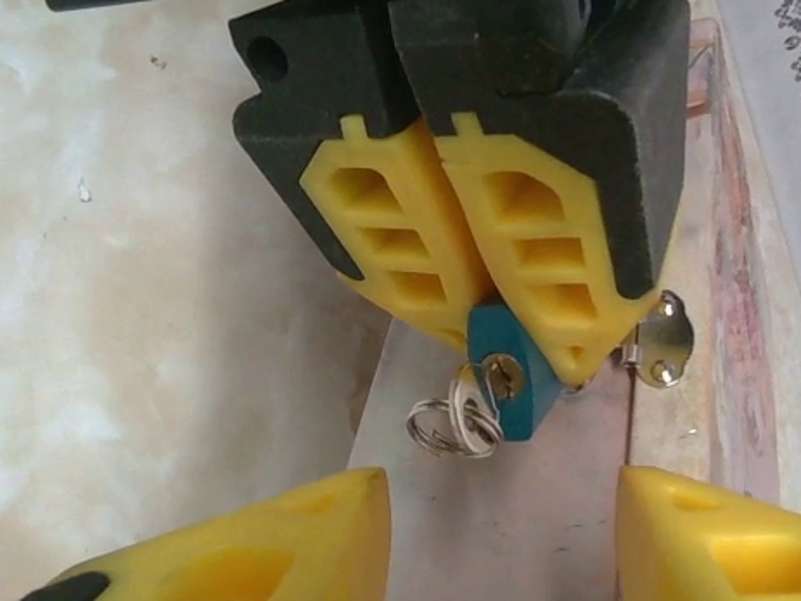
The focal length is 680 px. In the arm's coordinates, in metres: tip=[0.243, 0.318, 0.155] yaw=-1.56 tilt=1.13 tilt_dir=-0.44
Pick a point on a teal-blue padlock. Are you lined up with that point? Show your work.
Teal-blue padlock: pixel (511, 373)
Where the gripper would land if lowered straight down: (144, 559)
Error right in the picture ≈ 0.011 m
Error up in the picture ≈ 0.024 m
Picture right, in the arm's axes = (cos(yaw), sin(yaw)) = (cos(-1.56), sin(-1.56)) = (0.011, -1.000)
Picture up, in the arm's axes = (-sin(yaw), cos(yaw)) = (1.000, 0.011)
Move = error right · picture right + error up · picture up = 0.011 · (0.011, -1.000) + 0.024 · (1.000, 0.011) = (0.024, -0.011) m
Goal = tip + move = (0.243, 0.318) + (0.024, -0.011) = (0.267, 0.307) m
Distance to move = √(0.024² + (-0.011)²) = 0.026 m
Lined up (within 0.02 m)? 0.026 ≥ 0.02, so no
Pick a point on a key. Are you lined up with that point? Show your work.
Key: pixel (471, 402)
Where the gripper would land if lowered straight down: (144, 559)
Error right in the picture ≈ 0.010 m
Error up in the picture ≈ 0.020 m
Picture right, in the arm's axes = (cos(yaw), sin(yaw)) = (cos(-1.56), sin(-1.56)) = (0.011, -1.000)
Picture up, in the arm's axes = (-sin(yaw), cos(yaw)) = (1.000, 0.011)
Move = error right · picture right + error up · picture up = 0.010 · (0.011, -1.000) + 0.020 · (1.000, 0.011) = (0.020, -0.010) m
Goal = tip + move = (0.243, 0.318) + (0.020, -0.010) = (0.263, 0.308) m
Distance to move = √(0.020² + (-0.010)²) = 0.022 m
Lined up (within 0.02 m)? 0.022 ≥ 0.02, so no
